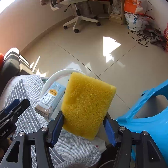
Checking the point at (107, 57) against the yellow sponge located at (88, 103), the one with less depth is the yellow sponge located at (88, 103).
The estimated distance from the point at (121, 70) to the yellow sponge located at (88, 103) is 55.6 cm.
Along the camera's viewing axis, the point at (96, 77) is 59.1 cm out.
Straight-line distance, the point at (107, 57) to the point at (27, 89): 61.2 cm.
The depth at the point at (70, 93) is 10.1 cm.
Between the point at (65, 147) and the point at (40, 52), the lens is nearest to the point at (65, 147).
